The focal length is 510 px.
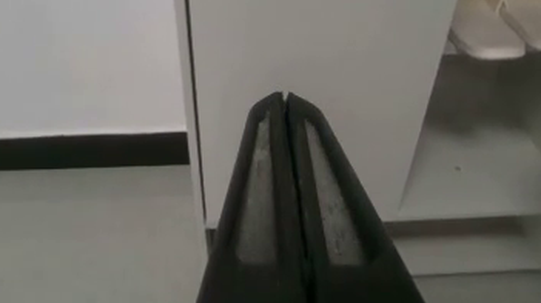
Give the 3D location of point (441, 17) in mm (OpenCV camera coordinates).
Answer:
(136, -109, 411)

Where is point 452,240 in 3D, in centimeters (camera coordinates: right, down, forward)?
(23.8, 11.8, 68.8)

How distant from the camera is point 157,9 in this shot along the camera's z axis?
62.0 cm

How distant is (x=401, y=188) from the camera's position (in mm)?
546

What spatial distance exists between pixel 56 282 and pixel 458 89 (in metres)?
0.604

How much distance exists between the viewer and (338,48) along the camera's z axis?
0.417 metres

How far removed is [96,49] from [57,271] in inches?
11.60

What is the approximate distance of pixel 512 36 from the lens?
0.495 metres

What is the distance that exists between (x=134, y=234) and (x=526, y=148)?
53.0 cm

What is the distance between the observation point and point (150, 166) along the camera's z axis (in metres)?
0.771

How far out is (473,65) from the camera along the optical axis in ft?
2.363

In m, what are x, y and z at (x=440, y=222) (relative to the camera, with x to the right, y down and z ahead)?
(0.226, 0.095, 0.700)

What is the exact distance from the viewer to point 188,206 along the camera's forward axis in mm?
725

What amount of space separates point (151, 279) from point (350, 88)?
1.217 feet

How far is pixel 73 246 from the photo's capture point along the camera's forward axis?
0.674m

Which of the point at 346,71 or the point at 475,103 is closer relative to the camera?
the point at 346,71

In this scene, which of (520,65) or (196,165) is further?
(520,65)

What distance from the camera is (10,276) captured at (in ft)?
2.100

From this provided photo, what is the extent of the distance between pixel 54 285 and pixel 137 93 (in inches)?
10.85

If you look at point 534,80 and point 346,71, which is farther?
point 534,80

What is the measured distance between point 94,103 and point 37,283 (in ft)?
0.825
